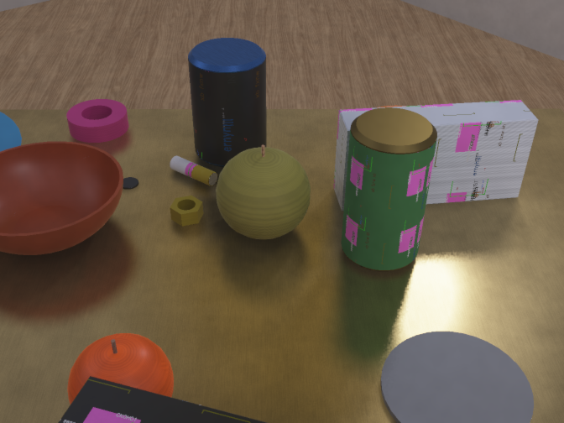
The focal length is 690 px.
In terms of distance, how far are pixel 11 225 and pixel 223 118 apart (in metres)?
0.213

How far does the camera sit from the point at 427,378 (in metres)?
0.474

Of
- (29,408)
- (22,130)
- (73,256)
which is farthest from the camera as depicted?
(22,130)

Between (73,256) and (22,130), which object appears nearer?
(73,256)

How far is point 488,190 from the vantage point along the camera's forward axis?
0.645 meters

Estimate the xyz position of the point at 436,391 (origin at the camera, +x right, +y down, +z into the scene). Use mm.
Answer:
(106, 123, 465)

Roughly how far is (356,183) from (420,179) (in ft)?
0.162

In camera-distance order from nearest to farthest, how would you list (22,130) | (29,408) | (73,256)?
(29,408)
(73,256)
(22,130)

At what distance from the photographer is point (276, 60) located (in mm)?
2875

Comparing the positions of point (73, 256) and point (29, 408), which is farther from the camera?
point (73, 256)

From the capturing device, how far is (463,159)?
61.9 cm

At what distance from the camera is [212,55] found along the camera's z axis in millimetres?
645

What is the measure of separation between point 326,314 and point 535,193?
0.885 feet

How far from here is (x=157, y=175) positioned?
2.229ft

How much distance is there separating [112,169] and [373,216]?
0.794ft

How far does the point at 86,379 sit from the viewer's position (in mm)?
410

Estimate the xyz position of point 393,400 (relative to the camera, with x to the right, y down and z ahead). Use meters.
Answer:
(0.075, 0.127, 0.458)

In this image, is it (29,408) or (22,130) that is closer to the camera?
(29,408)

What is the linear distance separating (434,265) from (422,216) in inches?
1.97

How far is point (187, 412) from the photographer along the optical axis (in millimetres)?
359

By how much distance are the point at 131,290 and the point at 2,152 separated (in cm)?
19.1

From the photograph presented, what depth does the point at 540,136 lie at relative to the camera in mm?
750

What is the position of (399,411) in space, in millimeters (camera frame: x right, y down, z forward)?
(78, 132, 451)
